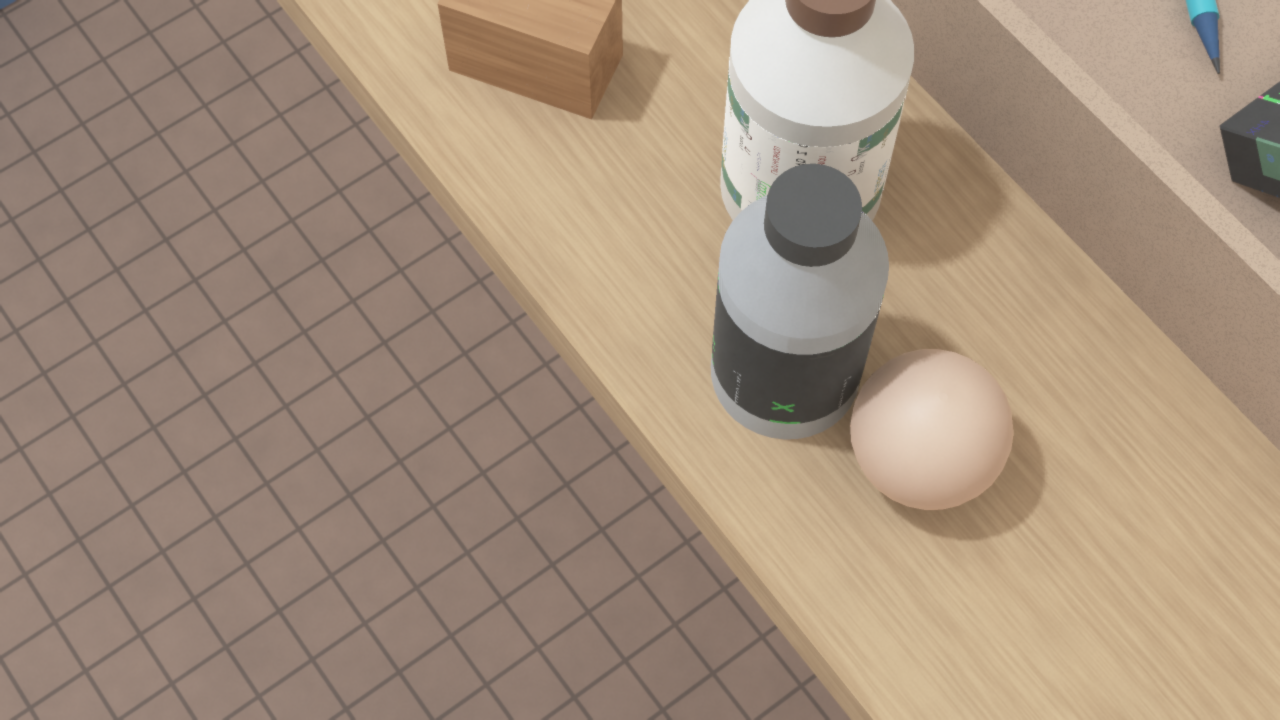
From where this photo was taken, how far away is the spot at [307, 598]? 1546 millimetres
From where this photo was taken, how far away is the bottle @ [797, 304]? 583 millimetres
From where this photo was taken, how far away is the ball @ [931, 429]? 612 millimetres
From where this photo was taken, how far away is the spot at [1246, 415]? 672 millimetres
From where this photo was taken, how far away is the spot at [704, 308]? 692 millimetres
